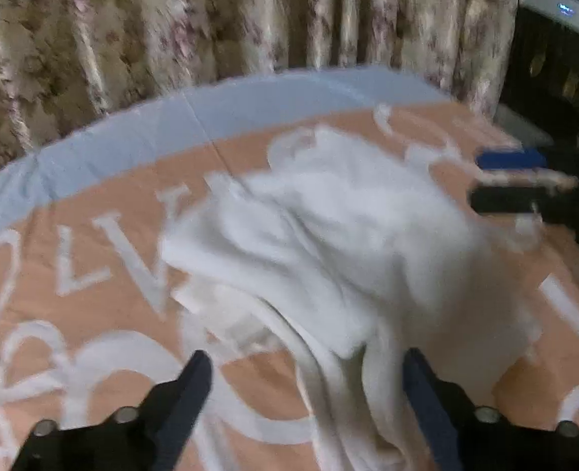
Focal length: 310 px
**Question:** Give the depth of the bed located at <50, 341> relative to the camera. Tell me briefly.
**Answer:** About 19.5 centimetres.

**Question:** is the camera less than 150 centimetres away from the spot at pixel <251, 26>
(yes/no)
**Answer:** Yes.

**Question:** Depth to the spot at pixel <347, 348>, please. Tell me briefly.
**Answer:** Close to 13.6 centimetres.

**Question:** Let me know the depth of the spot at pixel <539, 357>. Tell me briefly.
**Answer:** Close to 17.7 centimetres.

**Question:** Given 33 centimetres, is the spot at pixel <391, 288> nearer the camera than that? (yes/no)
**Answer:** Yes.

